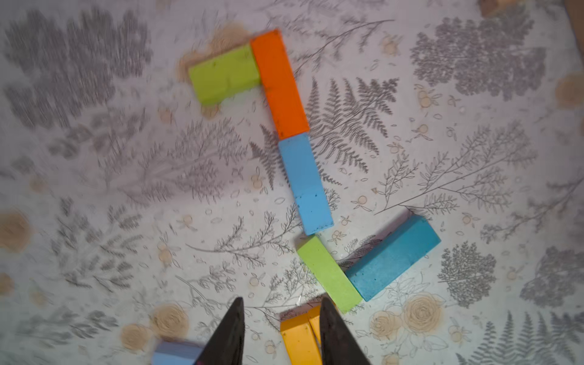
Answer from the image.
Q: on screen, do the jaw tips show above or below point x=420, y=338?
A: above
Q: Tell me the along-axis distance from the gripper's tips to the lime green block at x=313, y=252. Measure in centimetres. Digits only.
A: 8.5
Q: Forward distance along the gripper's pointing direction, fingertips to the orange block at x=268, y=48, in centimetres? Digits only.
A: 15.5
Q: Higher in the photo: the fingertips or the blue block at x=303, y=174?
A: the blue block at x=303, y=174
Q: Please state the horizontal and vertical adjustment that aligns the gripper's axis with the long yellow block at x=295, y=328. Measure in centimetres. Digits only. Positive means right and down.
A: (1.1, 11.3)
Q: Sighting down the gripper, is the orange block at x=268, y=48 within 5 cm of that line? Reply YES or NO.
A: NO
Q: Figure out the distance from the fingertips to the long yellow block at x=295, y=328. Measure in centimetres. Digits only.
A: 12.6
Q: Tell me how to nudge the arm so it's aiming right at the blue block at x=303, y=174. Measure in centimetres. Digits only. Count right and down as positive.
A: (1.7, -1.5)
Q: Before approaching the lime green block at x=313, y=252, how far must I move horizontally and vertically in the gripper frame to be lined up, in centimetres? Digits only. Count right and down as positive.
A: (2.8, 5.0)
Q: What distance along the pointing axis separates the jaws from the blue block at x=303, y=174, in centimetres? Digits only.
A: 11.2
